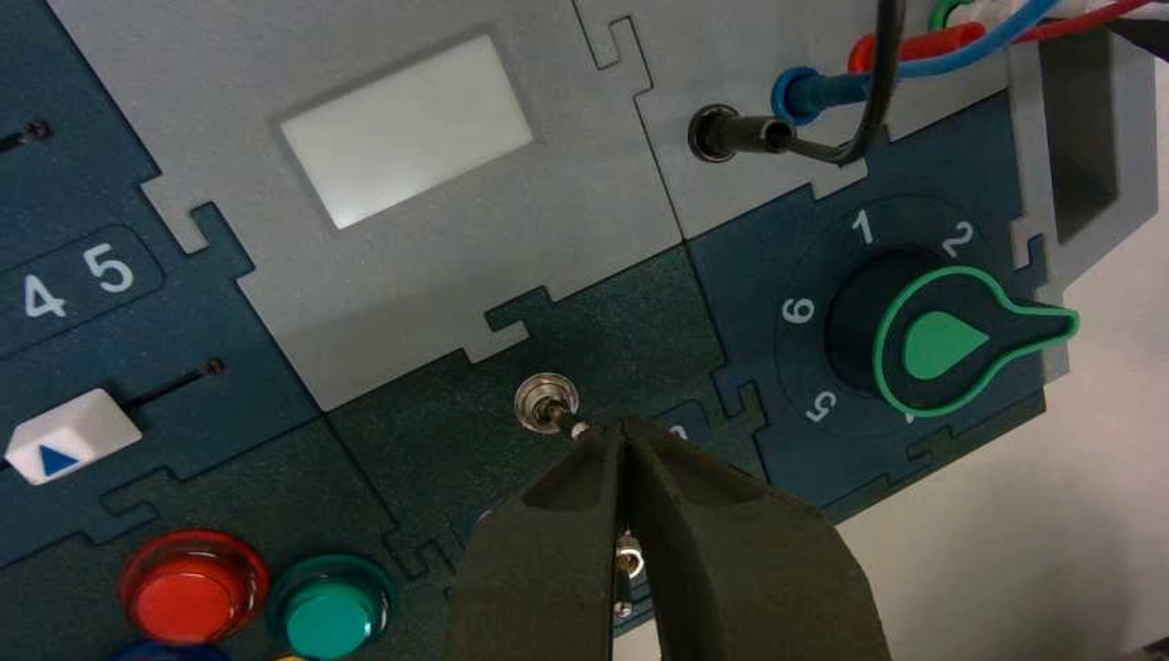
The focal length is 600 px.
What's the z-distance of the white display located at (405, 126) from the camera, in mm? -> 130
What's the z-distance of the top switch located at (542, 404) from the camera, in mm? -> 156
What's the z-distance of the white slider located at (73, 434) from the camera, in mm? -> 119
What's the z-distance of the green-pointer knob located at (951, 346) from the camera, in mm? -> 156
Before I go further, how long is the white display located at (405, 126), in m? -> 0.049
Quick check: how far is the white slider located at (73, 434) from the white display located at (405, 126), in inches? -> 3.6
